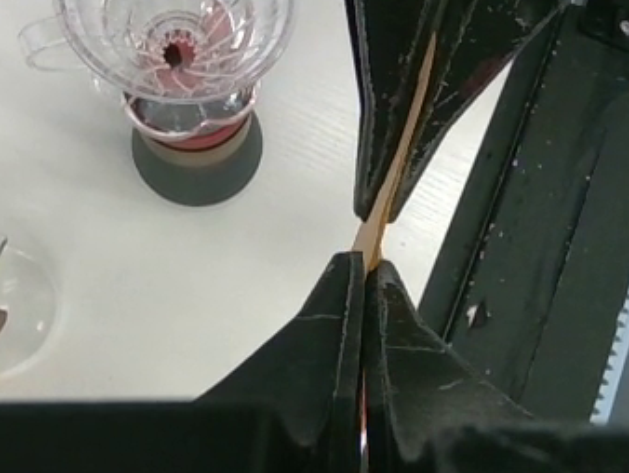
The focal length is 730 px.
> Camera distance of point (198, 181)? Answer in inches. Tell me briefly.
It's 18.9 in away.
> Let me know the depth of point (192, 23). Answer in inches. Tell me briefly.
Estimated at 15.1 in.
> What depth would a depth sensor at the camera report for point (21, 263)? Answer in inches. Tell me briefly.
About 18.4 in.
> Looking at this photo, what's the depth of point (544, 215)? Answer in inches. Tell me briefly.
Around 21.2 in.
